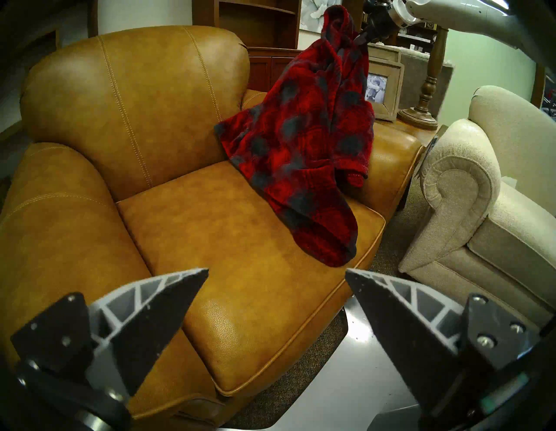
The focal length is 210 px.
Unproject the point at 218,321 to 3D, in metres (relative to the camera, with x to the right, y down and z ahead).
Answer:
(-0.088, 0.163, 0.310)

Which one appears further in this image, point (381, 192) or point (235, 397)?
point (381, 192)

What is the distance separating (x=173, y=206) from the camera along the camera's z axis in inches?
18.75

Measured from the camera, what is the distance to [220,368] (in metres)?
0.27

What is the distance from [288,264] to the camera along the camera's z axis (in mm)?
397

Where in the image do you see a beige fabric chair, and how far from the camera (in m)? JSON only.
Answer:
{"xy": [481, 195], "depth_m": 0.500}

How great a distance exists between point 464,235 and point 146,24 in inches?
81.75

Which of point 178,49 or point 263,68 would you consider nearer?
point 178,49

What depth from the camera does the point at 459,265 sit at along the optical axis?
61.3cm

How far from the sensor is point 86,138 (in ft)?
1.52

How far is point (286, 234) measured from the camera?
0.44 meters

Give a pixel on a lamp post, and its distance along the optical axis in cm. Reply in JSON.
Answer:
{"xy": [430, 76], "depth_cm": 79.2}

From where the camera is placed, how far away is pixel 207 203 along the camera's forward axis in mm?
490

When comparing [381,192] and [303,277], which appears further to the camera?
[381,192]

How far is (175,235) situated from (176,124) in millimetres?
370

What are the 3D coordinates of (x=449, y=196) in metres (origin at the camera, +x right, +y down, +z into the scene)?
(0.512, -0.053, 0.564)

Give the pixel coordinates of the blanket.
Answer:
[300, 135]

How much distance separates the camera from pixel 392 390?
1.886ft

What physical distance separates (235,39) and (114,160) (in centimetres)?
64.3

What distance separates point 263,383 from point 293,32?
7.890 ft
